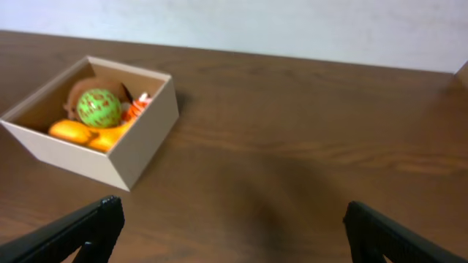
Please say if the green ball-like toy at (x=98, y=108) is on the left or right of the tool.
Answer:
Left
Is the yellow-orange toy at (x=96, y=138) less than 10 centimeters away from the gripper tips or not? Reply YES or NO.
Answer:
NO
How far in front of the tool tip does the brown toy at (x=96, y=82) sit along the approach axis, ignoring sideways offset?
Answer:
About 34.9 centimeters
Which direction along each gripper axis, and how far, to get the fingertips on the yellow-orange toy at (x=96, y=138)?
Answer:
Left by 21.3 centimeters, down by 9.4 centimeters, forward by 25.8 centimeters
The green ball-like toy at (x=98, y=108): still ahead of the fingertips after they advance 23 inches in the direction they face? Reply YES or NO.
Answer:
NO
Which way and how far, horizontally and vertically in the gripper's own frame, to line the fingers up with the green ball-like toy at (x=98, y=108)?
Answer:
Left by 20.9 centimeters, down by 5.0 centimeters
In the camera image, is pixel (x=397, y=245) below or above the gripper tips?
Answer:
Below
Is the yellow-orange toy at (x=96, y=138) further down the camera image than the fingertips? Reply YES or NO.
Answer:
NO
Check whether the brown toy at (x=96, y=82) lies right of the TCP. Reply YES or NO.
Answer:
NO
